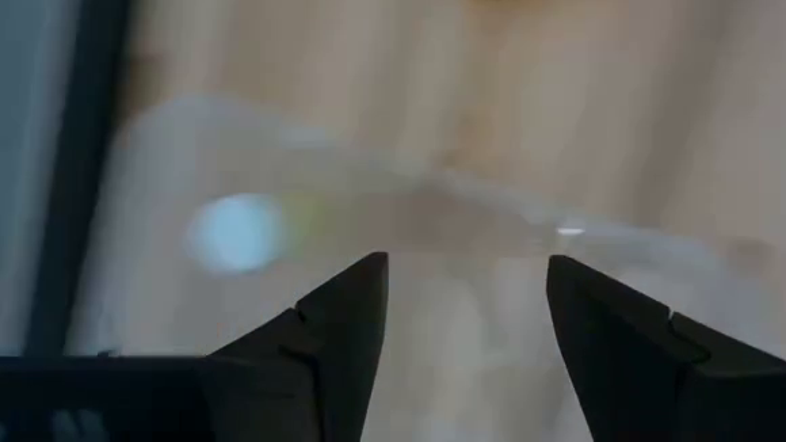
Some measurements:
Moving forward 20 cm along where it's aimed, does the hand stay short of the white-capped bottle at (237, 231)? Reply YES or NO. NO
Does the white-capped bottle at (237, 231) lie left or right of the jaws? Left
